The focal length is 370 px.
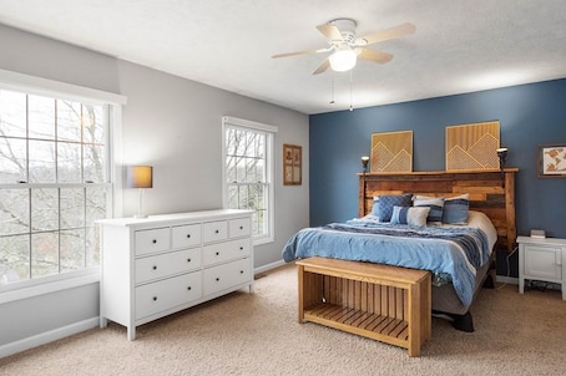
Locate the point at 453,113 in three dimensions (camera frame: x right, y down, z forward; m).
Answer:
(2.35, -1.03, 5.12)

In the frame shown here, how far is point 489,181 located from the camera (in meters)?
4.82

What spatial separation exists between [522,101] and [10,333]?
19.1 ft

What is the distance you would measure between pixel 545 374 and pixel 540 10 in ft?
8.24

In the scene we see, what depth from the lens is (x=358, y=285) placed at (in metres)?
3.56

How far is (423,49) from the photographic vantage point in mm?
3348

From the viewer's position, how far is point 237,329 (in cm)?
331

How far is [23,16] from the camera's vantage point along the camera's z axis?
262 cm

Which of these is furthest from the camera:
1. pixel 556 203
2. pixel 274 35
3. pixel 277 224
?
pixel 277 224

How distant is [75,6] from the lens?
2485 mm

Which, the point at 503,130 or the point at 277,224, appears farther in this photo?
the point at 277,224

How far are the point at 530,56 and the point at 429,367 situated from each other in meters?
3.06

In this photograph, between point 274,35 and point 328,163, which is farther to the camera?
point 328,163

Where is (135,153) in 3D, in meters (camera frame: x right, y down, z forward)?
(-1.49, -0.35, 3.69)

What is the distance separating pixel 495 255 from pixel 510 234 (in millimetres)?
341

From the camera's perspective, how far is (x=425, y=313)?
119 inches

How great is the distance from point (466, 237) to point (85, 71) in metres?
3.85

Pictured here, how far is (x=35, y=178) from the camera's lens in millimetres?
3025

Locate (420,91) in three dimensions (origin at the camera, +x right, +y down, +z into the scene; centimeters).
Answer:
(183, -129, 491)

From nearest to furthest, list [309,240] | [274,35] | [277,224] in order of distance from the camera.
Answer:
[274,35] → [309,240] → [277,224]

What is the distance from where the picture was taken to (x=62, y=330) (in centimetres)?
313

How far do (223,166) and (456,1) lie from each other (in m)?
3.15
